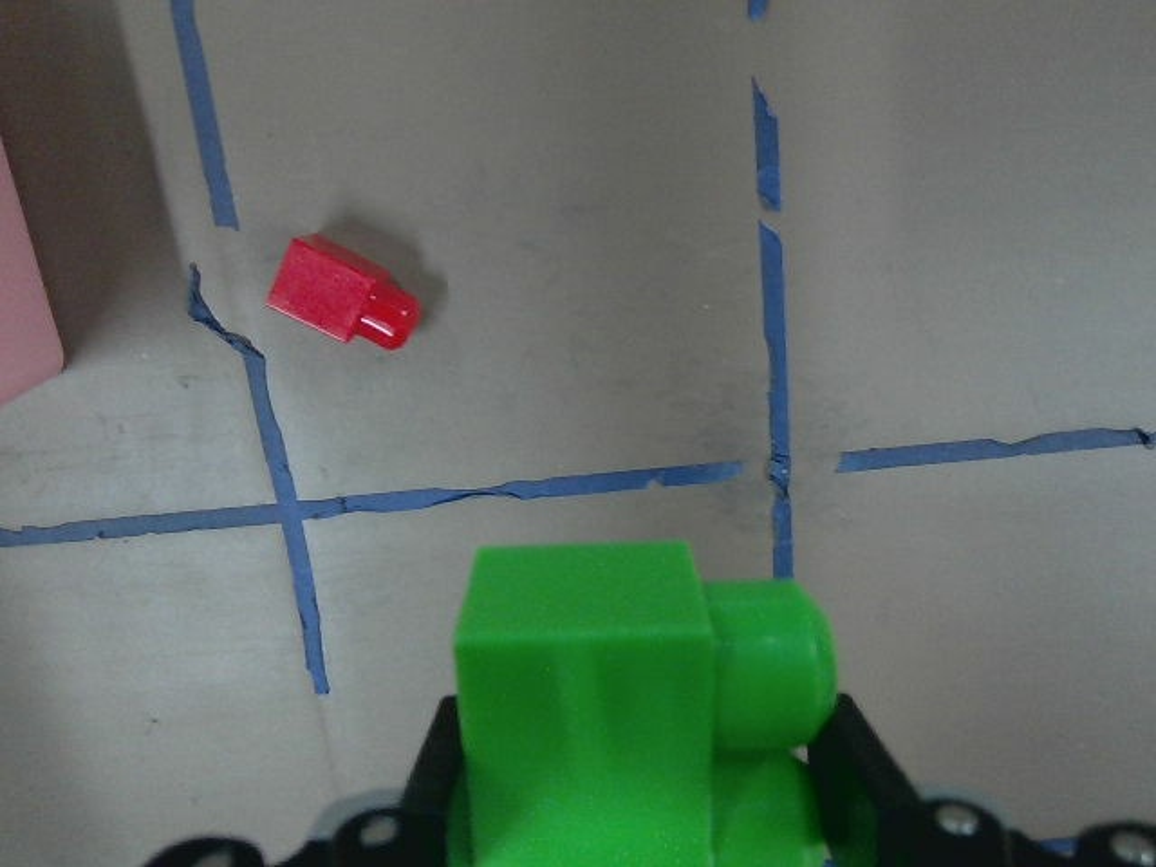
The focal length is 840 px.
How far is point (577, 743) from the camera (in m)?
0.126
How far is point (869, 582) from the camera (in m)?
0.422
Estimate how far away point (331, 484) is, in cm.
40.5
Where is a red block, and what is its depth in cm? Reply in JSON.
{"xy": [327, 288], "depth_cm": 34.7}
